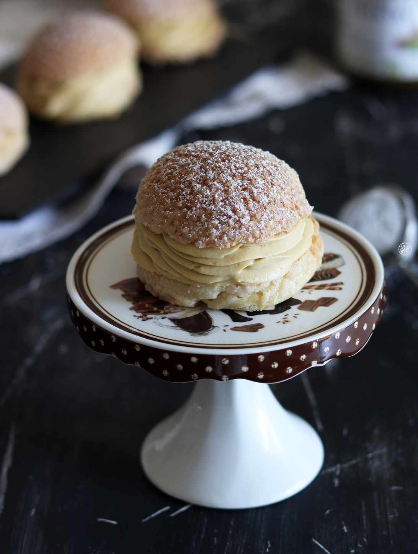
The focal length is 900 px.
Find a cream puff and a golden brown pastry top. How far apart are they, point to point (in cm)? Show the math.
Cream puff: pixel (223, 228), depth ≈ 38.3 cm
Golden brown pastry top: pixel (219, 195), depth ≈ 38.7 cm
Difference across the image ≈ 1.4 cm
Depth difference = 38.7 - 38.3 = 0.4 cm
Distance = √(difference across the image² + depth difference²) = √(1.4² + 0.4²) = 1.5 cm
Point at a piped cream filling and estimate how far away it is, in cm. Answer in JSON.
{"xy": [221, 259], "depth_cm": 38.7}
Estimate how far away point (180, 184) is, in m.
0.394
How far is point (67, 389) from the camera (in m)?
0.522
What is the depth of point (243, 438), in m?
0.450
